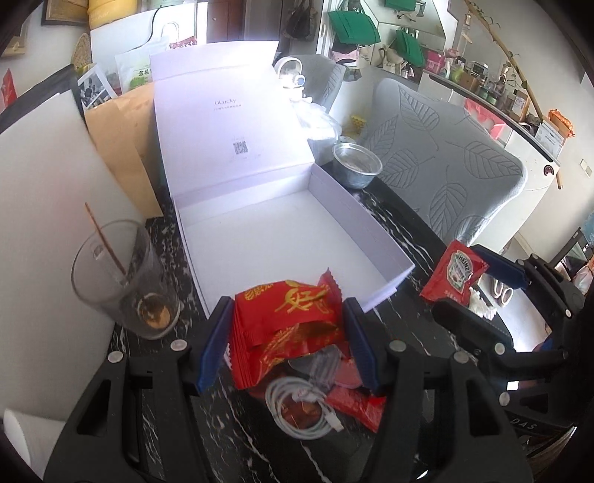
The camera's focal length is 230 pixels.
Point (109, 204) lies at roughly 230 mm from the camera.
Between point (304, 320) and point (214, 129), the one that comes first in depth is point (304, 320).
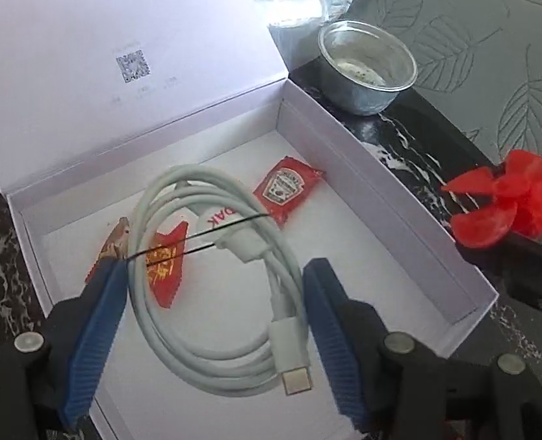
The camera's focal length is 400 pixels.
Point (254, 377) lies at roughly 115 mm from the camera.
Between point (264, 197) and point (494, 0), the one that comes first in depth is point (264, 197).
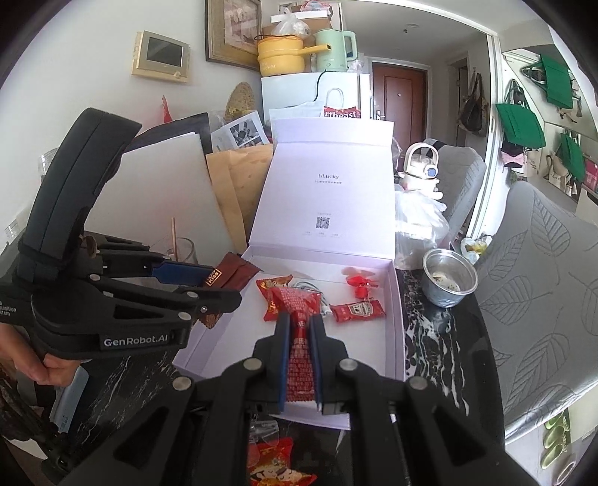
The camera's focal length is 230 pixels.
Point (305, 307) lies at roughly 130 mm from the camera.
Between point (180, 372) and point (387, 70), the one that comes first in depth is point (180, 372).
